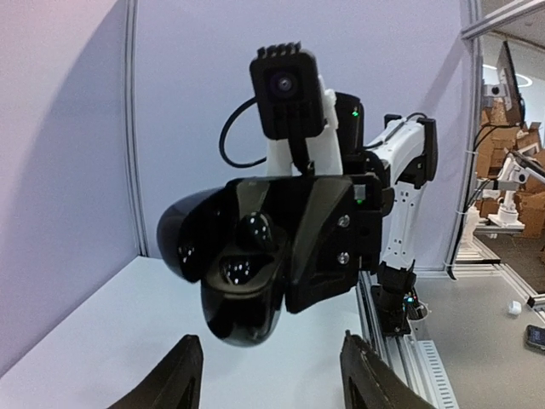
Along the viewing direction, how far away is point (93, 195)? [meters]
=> 0.703 meters.
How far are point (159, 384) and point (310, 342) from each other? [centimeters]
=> About 57.3 centimeters.
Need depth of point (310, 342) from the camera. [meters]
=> Its depth is about 0.563 meters.
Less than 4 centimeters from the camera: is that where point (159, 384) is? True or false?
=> false
